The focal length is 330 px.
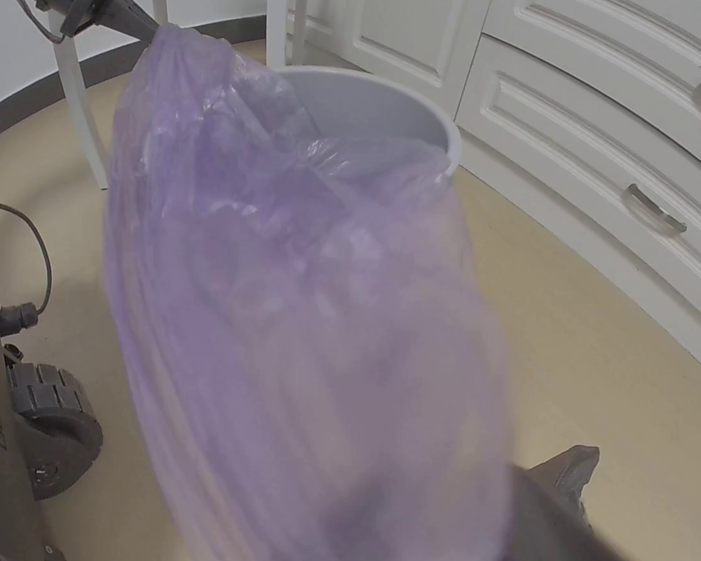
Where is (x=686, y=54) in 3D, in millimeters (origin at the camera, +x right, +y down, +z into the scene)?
(380, -295, 216)

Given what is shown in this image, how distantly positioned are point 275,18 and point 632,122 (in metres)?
0.509

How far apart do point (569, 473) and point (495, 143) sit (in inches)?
21.88

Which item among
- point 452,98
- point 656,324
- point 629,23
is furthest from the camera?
point 452,98

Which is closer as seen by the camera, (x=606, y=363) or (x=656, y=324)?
(x=606, y=363)

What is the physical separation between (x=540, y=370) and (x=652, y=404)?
0.640ft

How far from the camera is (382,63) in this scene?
67.5 cm

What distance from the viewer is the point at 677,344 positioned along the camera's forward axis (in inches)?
14.79

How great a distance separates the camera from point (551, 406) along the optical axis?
0.332 meters

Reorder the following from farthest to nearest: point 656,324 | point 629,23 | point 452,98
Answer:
1. point 452,98
2. point 656,324
3. point 629,23

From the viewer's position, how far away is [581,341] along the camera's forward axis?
15.28 inches

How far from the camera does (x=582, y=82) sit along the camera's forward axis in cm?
35.7

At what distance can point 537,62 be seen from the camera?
400 mm

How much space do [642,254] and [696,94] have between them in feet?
0.847

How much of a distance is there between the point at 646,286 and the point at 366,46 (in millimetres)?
782

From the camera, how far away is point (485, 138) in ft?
1.810

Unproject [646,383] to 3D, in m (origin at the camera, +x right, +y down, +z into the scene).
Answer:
(0.424, 0.152, 0.339)

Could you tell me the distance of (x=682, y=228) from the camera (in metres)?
0.308

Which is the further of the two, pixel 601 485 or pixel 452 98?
pixel 452 98

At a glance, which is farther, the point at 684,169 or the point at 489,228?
the point at 489,228

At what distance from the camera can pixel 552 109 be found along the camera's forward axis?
42.2 centimetres

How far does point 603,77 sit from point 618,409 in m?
0.469

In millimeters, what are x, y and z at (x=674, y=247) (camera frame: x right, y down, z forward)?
(471, -59, 334)
